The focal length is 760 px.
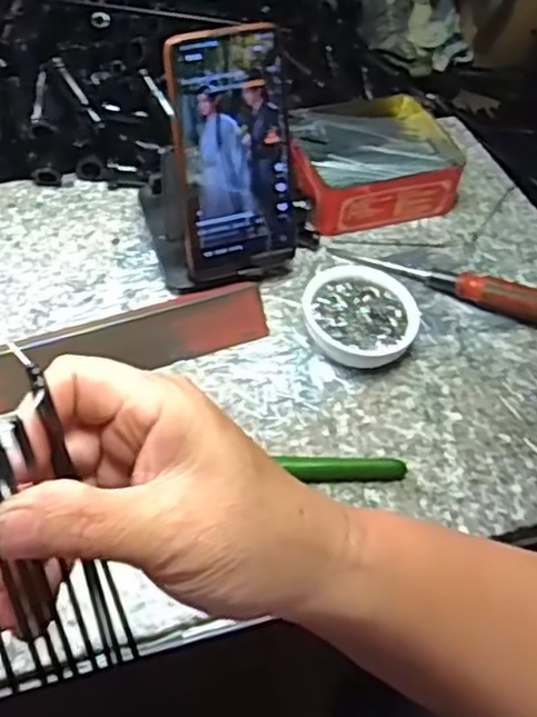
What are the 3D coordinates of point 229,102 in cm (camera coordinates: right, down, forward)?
(-2.4, -16.4, 46.9)

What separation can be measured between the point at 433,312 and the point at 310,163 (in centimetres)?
14.1

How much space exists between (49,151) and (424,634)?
435mm

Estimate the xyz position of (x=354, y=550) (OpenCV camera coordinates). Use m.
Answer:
(0.028, 0.063, 0.288)

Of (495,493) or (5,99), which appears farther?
(5,99)

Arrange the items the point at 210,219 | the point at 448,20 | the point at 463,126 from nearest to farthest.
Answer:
the point at 210,219 → the point at 463,126 → the point at 448,20

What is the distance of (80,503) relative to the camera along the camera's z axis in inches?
9.68

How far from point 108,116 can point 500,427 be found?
0.361 meters

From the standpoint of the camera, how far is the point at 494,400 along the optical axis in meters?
0.521

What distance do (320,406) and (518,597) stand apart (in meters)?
0.205

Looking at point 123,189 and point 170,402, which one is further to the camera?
point 123,189

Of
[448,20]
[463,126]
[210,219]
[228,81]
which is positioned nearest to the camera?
[228,81]

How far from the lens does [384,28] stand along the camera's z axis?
769 millimetres

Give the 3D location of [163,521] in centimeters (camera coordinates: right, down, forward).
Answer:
(-3.4, 4.9, 25.3)

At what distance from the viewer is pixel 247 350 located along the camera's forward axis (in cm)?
52.1

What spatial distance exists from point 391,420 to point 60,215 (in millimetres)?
288

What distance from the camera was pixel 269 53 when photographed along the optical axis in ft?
1.517

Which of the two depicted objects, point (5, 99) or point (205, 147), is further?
point (5, 99)

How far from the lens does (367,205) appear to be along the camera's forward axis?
0.580 m

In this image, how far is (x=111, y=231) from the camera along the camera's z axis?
0.571 meters

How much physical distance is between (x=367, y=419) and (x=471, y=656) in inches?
8.25

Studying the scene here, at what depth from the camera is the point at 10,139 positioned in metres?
0.573

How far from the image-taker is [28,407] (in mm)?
250
